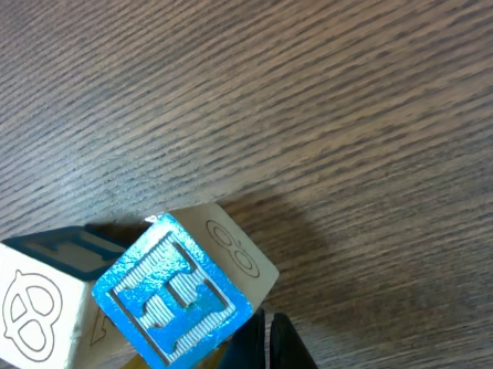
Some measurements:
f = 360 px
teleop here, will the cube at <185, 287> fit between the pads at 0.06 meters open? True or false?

true

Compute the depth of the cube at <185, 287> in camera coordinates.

0.079 meters

